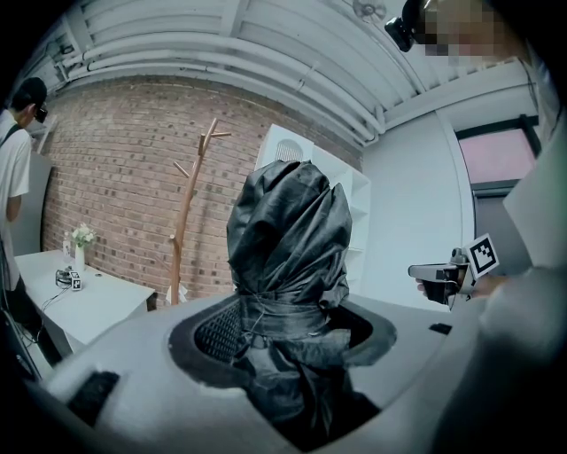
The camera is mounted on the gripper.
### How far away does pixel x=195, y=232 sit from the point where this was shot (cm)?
80.7

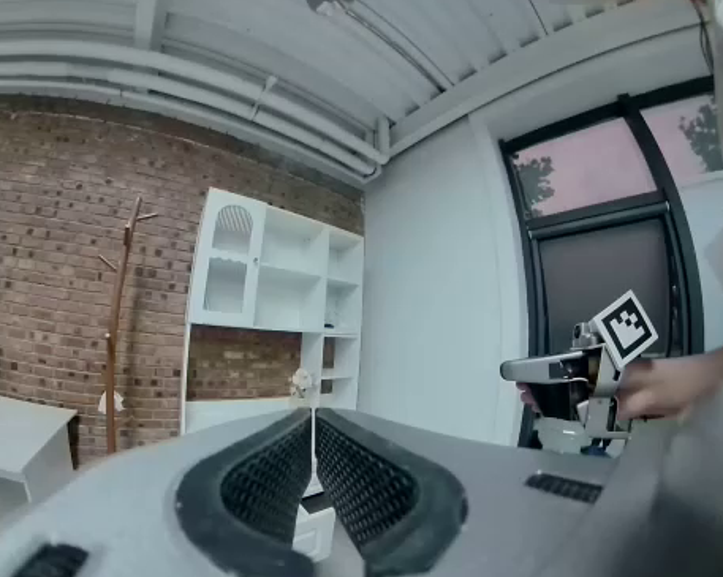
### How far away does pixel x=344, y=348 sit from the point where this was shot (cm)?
155.8

